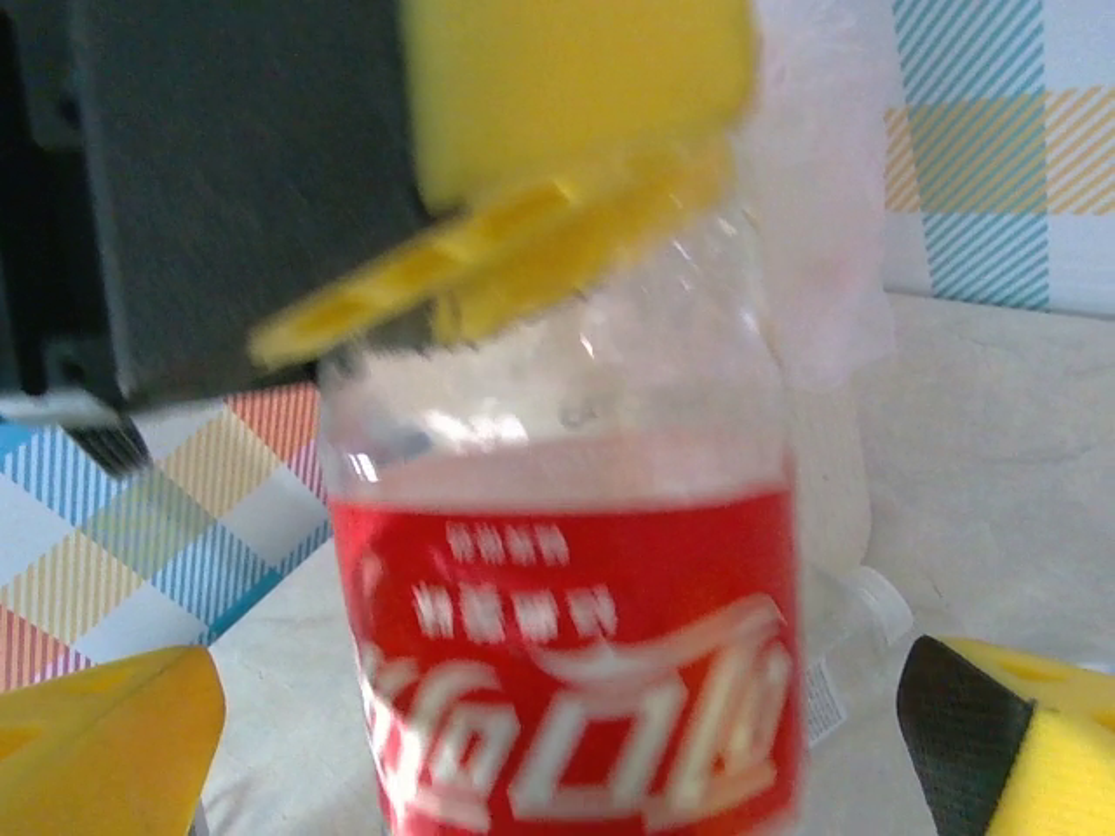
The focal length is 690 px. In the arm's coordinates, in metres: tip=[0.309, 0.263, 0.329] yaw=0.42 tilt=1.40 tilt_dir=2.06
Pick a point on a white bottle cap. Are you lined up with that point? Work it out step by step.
White bottle cap: at (873, 587)
Where the gripper would land if it went straight down: (560, 678)
Gap right in the image: about 0.068 m
Gap up in the image: about 0.180 m
Image right, in the arm's axes = (cos(yaw), sin(yaw)) = (cos(0.42), sin(0.42)) = (0.913, 0.408)
Image up, in the arm's axes = (-sin(yaw), cos(yaw)) = (-0.408, 0.913)
Move = gap right * image right + gap up * image up = 0.068 * (0.913, 0.408) + 0.180 * (-0.408, 0.913) = (-0.011, 0.192) m
New position = tip + move = (0.309, 0.263) + (-0.011, 0.192) = (0.298, 0.455) m
Distance to move = sqrt((-0.011)^2 + 0.192^2) = 0.192 m
Lined up (within 0.02 m)? 0.192 >= 0.02, so no
